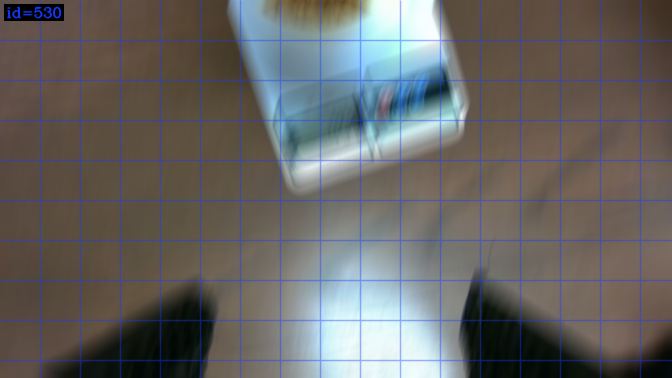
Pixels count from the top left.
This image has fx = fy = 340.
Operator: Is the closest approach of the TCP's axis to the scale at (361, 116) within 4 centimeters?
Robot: yes
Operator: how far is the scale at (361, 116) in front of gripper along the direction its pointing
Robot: Depth-wise, along the approach, the scale at (361, 116) lies in front of the fingers by 19.7 centimeters.
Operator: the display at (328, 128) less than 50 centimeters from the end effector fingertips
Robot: yes
